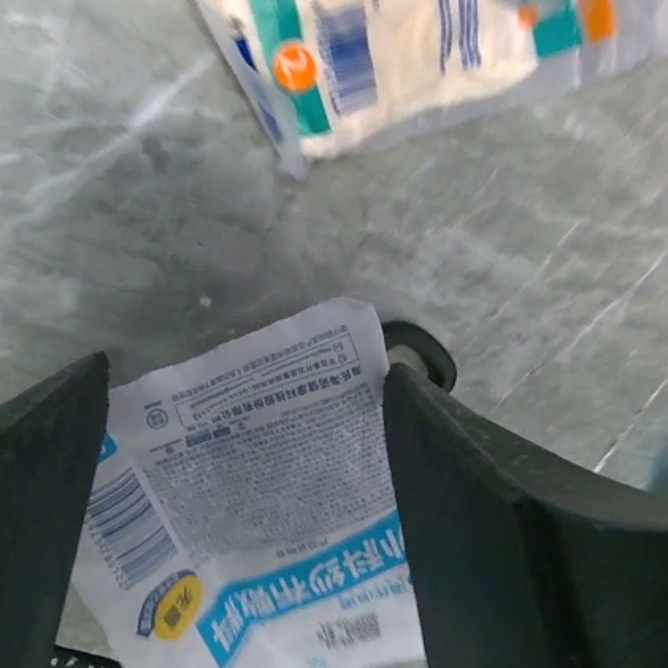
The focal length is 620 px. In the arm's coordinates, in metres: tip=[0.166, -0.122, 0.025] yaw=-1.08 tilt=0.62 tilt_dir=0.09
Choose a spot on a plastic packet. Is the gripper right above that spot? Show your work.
Plastic packet: pixel (368, 30)
Going straight down, the gripper lands at: (244, 370)
Offset right in the image: about 0.030 m
Offset up in the image: about 0.077 m
Image right, in the arm's axes = (cos(yaw), sin(yaw)) = (cos(-1.08), sin(-1.08)) = (0.471, -0.882)
Image up, in the arm's axes = (-sin(yaw), cos(yaw)) = (0.882, 0.471)
Move = offset right * image right + offset up * image up = 0.030 * (0.471, -0.882) + 0.077 * (0.882, 0.471) = (0.082, 0.010) m
Goal = tip + move = (0.166, -0.122) + (0.082, 0.010) = (0.248, -0.112) m
Distance to move = sqrt(0.082^2 + 0.010^2) = 0.083 m
Lined up (within 0.02 m)? 0.083 >= 0.02, so no
